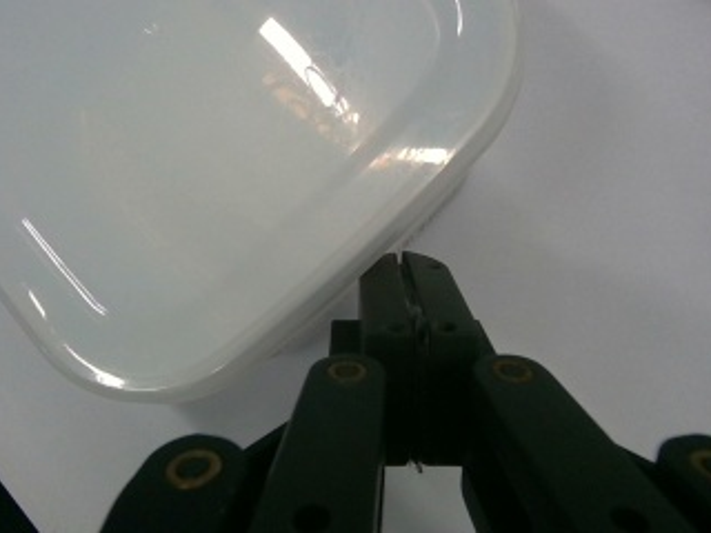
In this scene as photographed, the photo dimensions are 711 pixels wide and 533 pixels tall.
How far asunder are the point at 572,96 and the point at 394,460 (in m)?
0.124

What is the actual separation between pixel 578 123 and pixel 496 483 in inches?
4.67

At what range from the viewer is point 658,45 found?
14.5cm

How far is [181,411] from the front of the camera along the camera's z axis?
15.1 centimetres

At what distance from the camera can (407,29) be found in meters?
0.152

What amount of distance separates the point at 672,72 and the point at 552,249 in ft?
0.215

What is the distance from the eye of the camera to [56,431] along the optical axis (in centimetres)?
15.6

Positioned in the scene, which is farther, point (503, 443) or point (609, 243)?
point (609, 243)

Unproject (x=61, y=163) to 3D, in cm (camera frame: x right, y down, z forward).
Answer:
(-10.1, -3.6, 16.6)

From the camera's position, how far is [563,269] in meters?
0.142

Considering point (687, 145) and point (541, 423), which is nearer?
point (541, 423)

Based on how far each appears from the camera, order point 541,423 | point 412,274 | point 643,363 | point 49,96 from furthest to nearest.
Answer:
point 49,96 > point 643,363 > point 412,274 > point 541,423

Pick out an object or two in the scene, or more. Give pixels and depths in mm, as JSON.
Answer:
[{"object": "box", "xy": [189, 167], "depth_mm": 160}]

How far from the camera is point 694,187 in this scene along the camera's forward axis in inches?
5.48

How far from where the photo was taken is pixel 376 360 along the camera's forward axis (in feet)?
0.245

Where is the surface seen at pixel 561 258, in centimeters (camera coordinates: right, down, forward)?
(6.1, -0.2, 14.2)

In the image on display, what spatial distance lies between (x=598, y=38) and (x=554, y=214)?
58mm

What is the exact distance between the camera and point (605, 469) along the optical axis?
5.2 cm
